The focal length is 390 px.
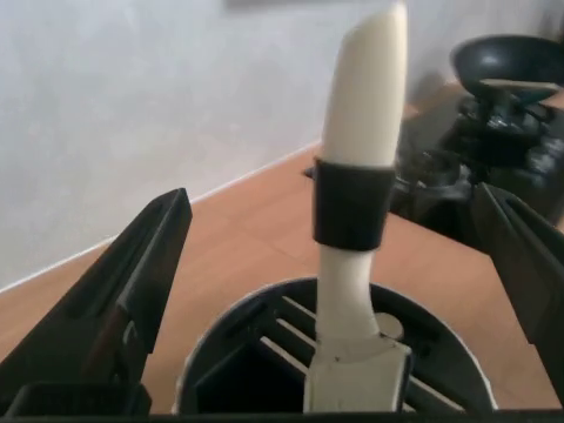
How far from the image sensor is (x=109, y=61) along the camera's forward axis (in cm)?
53.0

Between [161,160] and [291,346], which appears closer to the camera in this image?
[291,346]

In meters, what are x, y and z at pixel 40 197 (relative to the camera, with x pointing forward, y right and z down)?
(0.537, -0.328, -0.018)

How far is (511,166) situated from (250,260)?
1.707ft

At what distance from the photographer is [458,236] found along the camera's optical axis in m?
0.586

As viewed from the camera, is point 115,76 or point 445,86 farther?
point 445,86

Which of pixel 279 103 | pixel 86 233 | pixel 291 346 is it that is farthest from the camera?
pixel 279 103

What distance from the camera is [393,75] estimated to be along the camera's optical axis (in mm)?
129

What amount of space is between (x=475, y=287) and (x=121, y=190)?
53.9cm

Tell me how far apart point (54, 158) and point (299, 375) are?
488 millimetres

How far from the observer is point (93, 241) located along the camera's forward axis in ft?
2.005

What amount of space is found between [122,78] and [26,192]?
0.656 ft

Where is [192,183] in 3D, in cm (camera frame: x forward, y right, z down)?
(69.8, -16.1, -4.9)

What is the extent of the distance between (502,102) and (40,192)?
0.793 metres

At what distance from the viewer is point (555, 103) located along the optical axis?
3.198 ft

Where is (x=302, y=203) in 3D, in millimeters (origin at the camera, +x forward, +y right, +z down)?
(695, 37, -13)

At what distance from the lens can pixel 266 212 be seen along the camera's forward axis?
2.219 feet

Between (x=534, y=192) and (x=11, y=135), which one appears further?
(x=534, y=192)

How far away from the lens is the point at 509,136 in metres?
0.715

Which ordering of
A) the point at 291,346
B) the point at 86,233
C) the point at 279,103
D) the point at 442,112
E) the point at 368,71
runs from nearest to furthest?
the point at 368,71 → the point at 291,346 → the point at 86,233 → the point at 279,103 → the point at 442,112

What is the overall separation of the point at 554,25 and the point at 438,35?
103.8 cm

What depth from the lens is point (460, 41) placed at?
1.109 meters

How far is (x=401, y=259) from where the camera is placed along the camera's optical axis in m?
0.547
